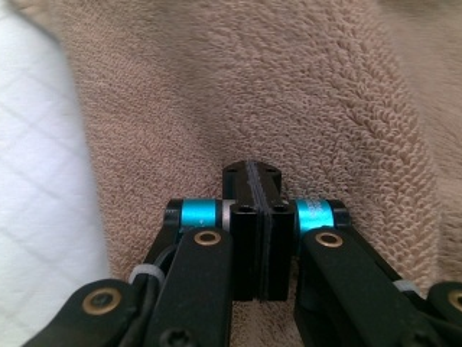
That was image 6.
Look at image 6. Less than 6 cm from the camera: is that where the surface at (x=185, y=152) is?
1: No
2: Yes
1: No
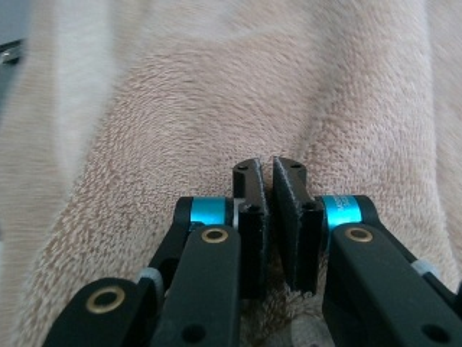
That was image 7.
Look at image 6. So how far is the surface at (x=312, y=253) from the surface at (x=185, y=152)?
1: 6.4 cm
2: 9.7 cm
1: 6.4 cm
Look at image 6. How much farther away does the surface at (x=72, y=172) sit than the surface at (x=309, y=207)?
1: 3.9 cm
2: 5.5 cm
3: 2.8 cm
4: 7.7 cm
1: 3.9 cm
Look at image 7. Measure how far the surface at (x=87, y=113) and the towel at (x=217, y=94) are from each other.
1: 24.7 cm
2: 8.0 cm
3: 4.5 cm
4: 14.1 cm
2: 8.0 cm
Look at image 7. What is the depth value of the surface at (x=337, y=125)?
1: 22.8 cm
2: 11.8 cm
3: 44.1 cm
2: 11.8 cm
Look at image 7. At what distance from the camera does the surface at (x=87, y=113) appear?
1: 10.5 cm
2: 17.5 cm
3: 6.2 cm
2: 17.5 cm
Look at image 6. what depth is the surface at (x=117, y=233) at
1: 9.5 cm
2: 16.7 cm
1: 9.5 cm
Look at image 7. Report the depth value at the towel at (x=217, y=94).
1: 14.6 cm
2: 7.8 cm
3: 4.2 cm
1: 14.6 cm
